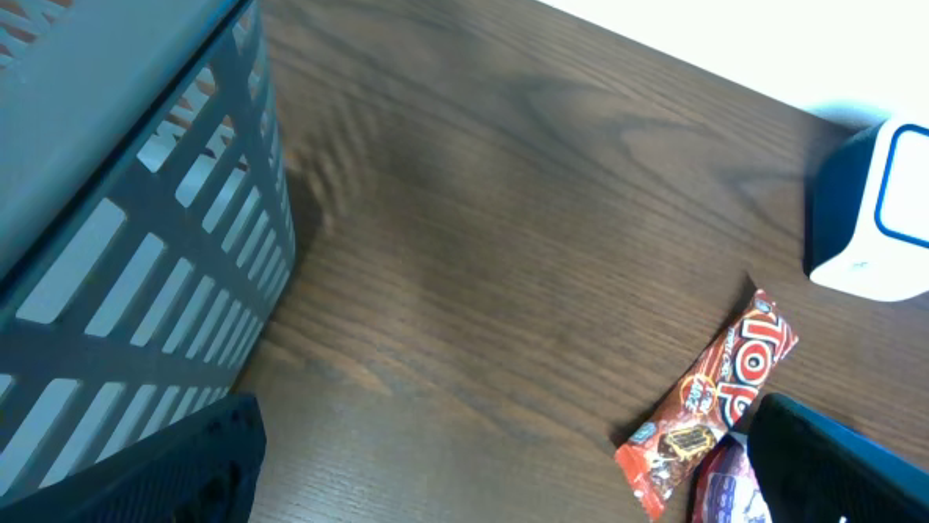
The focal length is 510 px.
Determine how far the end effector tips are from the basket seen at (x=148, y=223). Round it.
0.11 metres
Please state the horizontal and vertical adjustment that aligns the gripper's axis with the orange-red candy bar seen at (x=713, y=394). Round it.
0.14 metres to the right, 0.17 metres down
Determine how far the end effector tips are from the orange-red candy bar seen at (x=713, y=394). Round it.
0.30 metres
